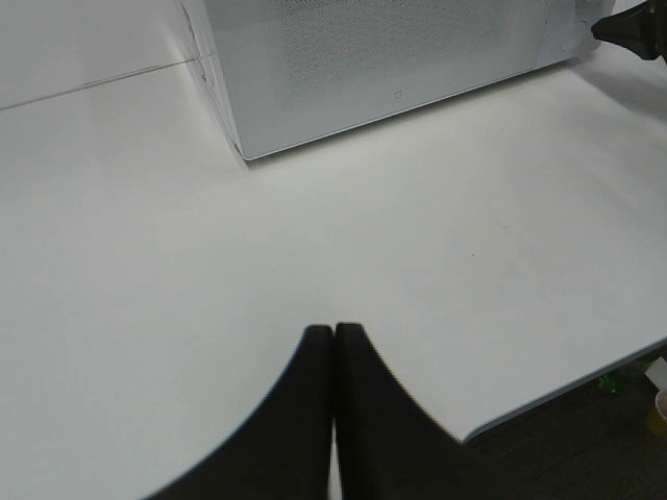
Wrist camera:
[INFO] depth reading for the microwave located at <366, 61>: 484 mm
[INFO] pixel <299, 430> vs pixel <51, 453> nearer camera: pixel <299, 430>
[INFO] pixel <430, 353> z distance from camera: 384 mm
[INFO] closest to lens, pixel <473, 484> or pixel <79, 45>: pixel <473, 484>
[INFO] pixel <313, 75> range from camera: 468 mm
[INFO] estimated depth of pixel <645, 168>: 494 mm
